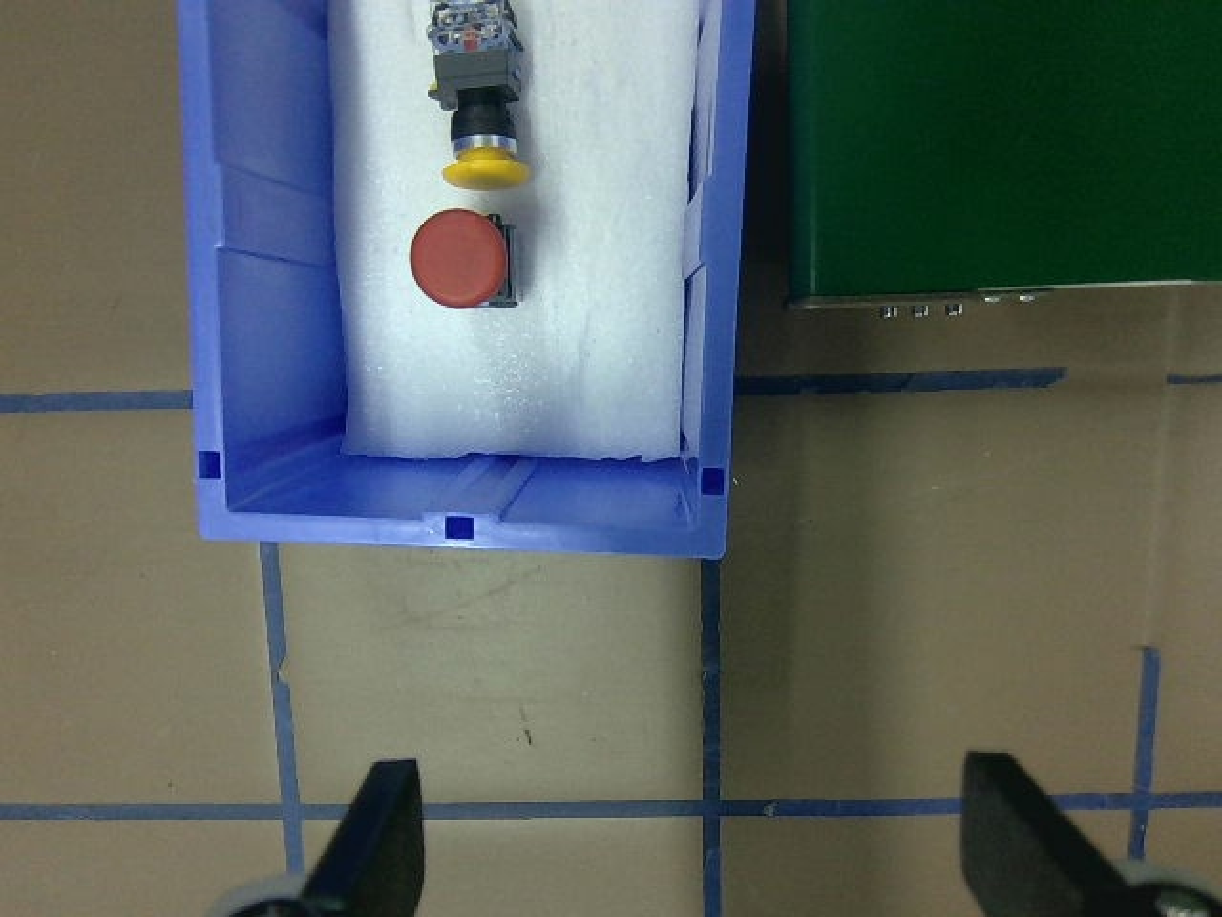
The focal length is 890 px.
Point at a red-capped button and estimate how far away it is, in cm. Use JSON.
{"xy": [461, 256], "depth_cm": 34.7}
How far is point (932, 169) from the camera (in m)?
0.375
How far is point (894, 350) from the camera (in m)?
0.458
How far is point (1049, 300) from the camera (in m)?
0.453
